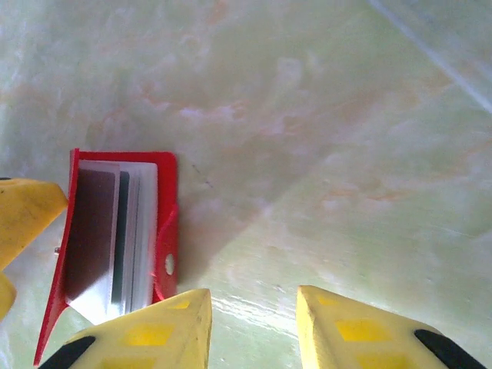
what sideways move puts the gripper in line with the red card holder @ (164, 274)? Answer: Left 1.9 in
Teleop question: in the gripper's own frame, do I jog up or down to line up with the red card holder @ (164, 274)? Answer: Down
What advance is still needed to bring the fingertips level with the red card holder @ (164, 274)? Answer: 2.3 in
